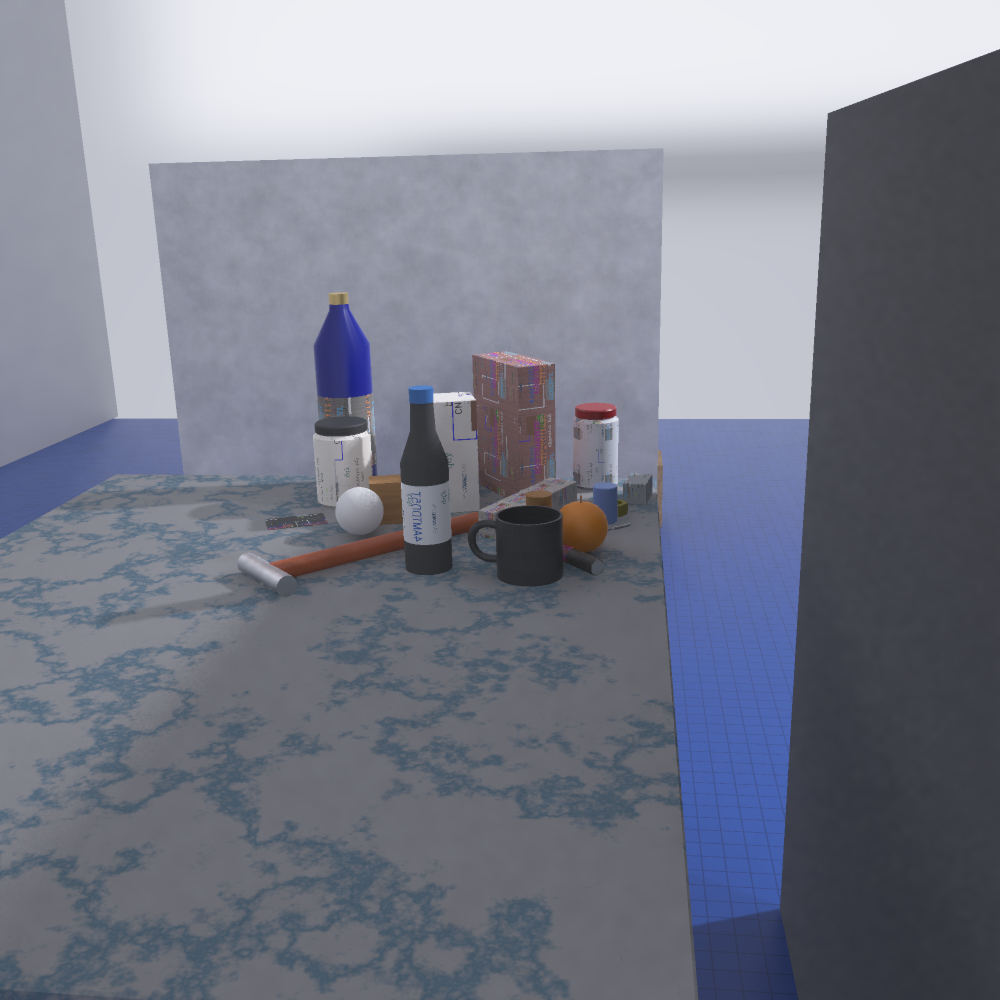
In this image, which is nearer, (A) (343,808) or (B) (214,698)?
(A) (343,808)

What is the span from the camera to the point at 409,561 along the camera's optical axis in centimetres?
131.7

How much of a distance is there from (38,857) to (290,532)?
0.756 metres

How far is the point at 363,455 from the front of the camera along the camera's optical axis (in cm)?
158.4

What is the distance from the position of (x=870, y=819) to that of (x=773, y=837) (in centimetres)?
97.8

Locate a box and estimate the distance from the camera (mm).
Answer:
(637, 488), 1572 mm

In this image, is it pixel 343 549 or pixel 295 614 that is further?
pixel 343 549

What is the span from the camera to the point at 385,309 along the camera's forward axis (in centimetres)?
199.1

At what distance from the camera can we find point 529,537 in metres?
1.248

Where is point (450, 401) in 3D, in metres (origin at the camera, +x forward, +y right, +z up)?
(1.516, -0.071, 0.142)

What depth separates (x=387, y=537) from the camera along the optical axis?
1.384 metres

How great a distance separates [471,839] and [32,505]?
4350 mm

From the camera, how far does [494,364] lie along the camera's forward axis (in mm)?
1596

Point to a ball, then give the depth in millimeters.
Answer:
(359, 511), 1435 millimeters

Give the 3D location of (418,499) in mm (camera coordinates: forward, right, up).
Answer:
(1285, -100, 1)

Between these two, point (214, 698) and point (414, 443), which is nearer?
point (214, 698)

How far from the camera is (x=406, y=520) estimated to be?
1304 mm

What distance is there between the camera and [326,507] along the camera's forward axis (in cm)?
160.6

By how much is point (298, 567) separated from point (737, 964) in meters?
1.084
